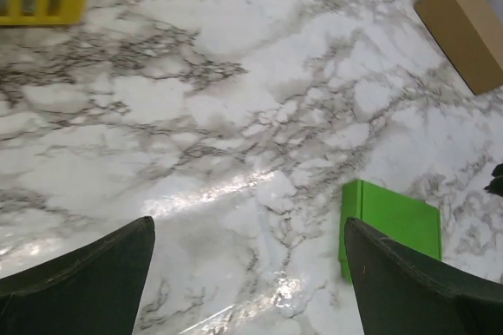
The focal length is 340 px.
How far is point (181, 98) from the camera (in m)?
0.289
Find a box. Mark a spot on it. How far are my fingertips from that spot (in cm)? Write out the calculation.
Where the fingertips would meet: at (247, 225), depth ≈ 14.9 cm
Box: at (455, 11), depth ≈ 48.7 cm
Ahead = object depth - fingertip depth = 48.7 - 14.9 = 33.8 cm
Right of the fingertips ≈ 28.7 cm
Down from the fingertips ≈ -26.7 cm
Straight-line distance = √(ahead² + right² + down²) = √(33.8² + 28.7² + (-26.7)²) = 51.8 cm
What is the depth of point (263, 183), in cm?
31.0
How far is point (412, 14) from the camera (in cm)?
50.9
